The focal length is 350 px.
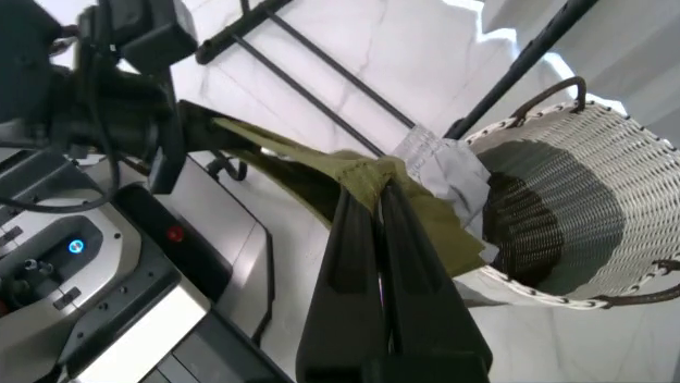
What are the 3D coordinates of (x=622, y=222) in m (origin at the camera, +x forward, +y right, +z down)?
(0.713, 0.587, 0.064)

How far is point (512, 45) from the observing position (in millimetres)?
1206

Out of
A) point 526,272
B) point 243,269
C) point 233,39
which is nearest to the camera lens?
point 243,269

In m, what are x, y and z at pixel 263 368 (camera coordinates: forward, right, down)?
(0.415, -0.091, 0.211)

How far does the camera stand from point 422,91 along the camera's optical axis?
1.122m

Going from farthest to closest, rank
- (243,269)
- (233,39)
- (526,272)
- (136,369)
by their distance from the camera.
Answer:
(233,39) > (526,272) > (243,269) > (136,369)

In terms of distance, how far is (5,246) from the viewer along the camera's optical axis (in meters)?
0.392

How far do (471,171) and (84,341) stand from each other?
55.8cm

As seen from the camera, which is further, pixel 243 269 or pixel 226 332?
pixel 243 269

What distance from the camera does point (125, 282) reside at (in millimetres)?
419

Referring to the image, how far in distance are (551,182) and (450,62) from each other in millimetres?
569

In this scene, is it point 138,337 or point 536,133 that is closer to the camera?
point 138,337

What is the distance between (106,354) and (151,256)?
0.116 m

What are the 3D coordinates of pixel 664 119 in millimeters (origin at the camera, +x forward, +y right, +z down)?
(1038, 977, -218)

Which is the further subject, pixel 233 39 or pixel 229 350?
pixel 233 39

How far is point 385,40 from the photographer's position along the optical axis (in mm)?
1167

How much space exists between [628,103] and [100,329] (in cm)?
147.8

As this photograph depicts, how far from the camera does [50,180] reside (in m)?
0.446

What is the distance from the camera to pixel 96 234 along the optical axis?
425mm

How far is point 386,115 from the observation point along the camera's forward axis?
107.4cm

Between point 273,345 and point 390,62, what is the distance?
2.983 feet

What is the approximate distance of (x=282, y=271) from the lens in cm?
90.2

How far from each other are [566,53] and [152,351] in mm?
1373
